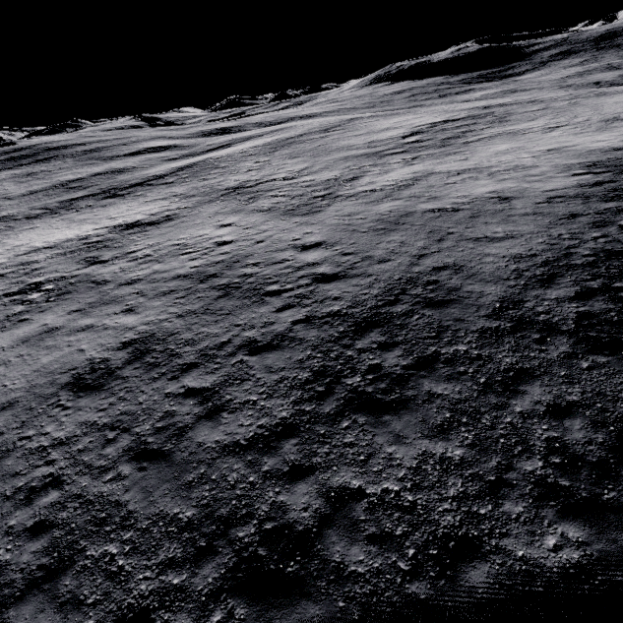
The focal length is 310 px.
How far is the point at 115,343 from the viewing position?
38.3 ft

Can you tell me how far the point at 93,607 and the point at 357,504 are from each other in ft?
16.9

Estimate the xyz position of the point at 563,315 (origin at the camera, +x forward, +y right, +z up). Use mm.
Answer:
(8688, 6925, -108)

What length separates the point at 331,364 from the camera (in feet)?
29.7

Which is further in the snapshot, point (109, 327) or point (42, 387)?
point (109, 327)

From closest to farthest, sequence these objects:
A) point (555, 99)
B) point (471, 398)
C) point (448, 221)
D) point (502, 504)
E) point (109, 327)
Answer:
point (502, 504) → point (471, 398) → point (109, 327) → point (448, 221) → point (555, 99)

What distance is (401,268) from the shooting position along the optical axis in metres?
11.9

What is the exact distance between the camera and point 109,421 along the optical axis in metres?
8.83

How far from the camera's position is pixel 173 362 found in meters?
10.3

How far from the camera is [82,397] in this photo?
975cm

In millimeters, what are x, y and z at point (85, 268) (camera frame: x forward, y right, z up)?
(18995, -13690, 2619)

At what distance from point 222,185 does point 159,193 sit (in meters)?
8.43

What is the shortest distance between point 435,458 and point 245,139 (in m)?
61.9

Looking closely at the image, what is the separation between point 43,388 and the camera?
10.4 meters

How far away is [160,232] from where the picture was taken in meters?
22.0

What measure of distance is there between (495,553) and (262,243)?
47.7 ft

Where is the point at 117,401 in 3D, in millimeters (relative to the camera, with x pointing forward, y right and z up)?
(9382, -5800, -2679)

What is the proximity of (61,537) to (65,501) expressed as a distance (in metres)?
0.81

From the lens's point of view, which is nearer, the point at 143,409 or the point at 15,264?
the point at 143,409

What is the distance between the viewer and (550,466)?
6.16m

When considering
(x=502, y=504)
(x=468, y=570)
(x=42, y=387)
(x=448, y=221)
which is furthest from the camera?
(x=448, y=221)

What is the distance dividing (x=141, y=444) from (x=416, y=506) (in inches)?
266

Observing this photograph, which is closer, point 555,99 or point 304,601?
point 304,601
